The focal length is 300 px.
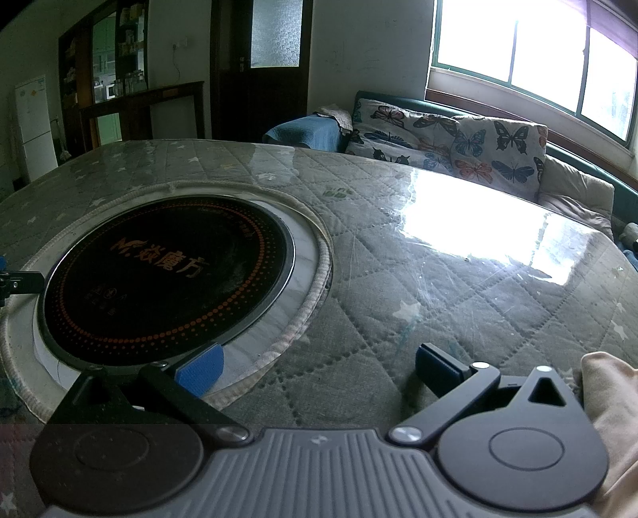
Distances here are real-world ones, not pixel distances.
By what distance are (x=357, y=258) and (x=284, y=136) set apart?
1.12 m

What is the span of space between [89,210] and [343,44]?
190.7cm

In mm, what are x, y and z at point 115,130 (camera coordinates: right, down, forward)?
(-2625, -1843, 2729)

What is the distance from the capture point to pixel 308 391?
0.455ft

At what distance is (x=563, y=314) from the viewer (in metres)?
0.19

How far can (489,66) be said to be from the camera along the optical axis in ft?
5.53

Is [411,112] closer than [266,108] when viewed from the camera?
Yes

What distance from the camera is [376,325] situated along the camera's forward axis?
0.18 meters

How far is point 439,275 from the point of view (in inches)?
8.65

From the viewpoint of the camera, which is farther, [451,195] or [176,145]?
[176,145]

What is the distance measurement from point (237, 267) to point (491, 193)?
385 millimetres

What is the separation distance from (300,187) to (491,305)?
0.24m

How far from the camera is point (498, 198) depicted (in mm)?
377

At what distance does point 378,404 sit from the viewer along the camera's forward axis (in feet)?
0.44

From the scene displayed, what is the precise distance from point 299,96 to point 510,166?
1459 millimetres

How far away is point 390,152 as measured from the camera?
1.43 metres

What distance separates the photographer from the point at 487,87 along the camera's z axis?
171.8 centimetres

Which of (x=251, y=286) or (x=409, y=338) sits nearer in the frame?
(x=409, y=338)

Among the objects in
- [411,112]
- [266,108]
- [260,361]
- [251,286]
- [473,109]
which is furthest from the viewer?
[266,108]

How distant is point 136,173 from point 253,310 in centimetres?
36.9

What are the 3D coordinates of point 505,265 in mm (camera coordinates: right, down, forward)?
(171, -11, 241)

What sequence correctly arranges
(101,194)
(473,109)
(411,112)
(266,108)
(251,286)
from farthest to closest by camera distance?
(266,108)
(473,109)
(411,112)
(101,194)
(251,286)

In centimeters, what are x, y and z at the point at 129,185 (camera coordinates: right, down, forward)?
(-27.4, -12.9, 34.2)
